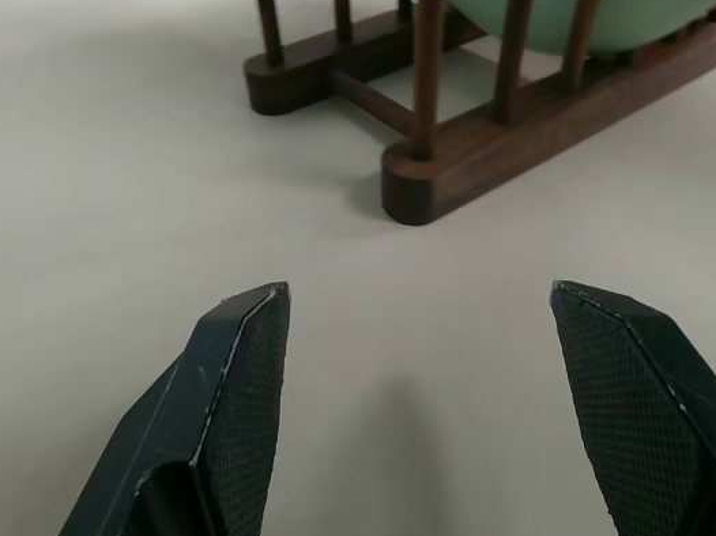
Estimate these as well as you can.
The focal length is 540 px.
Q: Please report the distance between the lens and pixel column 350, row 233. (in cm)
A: 17.8
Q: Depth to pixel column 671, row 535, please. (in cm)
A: 6.4
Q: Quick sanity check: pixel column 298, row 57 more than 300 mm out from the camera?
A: Nope
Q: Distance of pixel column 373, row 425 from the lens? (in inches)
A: 4.9
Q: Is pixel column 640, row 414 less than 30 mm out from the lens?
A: Nope
